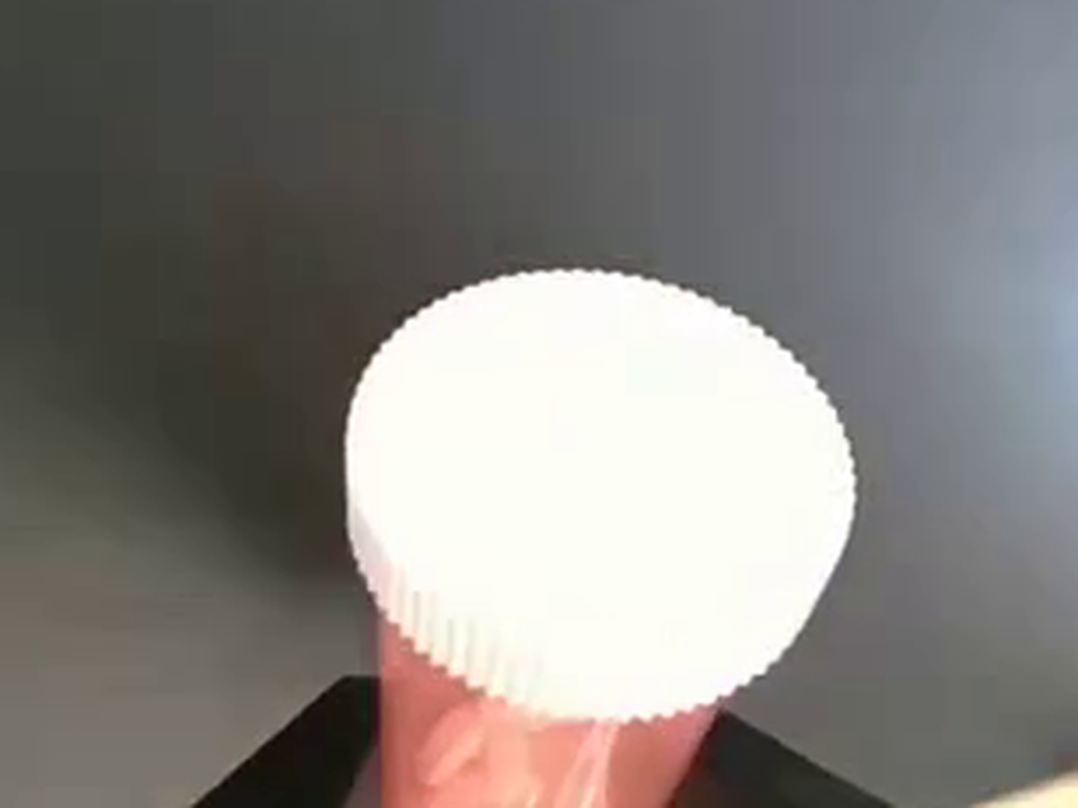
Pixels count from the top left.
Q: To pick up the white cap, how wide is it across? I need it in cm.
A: The real width of the white cap is roughly 2.8cm.
